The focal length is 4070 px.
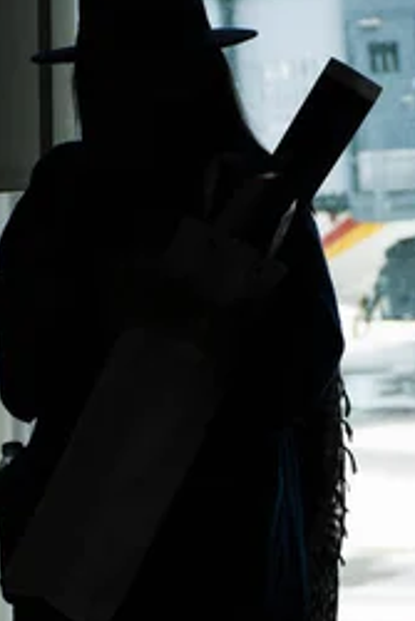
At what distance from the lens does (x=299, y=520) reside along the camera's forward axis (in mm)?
5945

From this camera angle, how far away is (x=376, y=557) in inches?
349

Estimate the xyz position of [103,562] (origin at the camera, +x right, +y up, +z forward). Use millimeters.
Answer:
(-143, -346, 5583)

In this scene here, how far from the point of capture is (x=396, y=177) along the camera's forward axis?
344 inches

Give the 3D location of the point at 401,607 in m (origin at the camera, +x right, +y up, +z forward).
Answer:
(0.42, -0.65, 8.83)

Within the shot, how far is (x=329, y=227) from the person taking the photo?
8.84m

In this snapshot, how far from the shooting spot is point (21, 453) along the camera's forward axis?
6.10m

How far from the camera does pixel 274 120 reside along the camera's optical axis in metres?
8.84

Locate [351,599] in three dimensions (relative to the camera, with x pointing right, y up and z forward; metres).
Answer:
(0.32, -0.63, 8.91)

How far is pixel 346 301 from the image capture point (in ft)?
29.0

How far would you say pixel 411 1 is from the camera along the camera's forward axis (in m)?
8.64

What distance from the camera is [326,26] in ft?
28.6
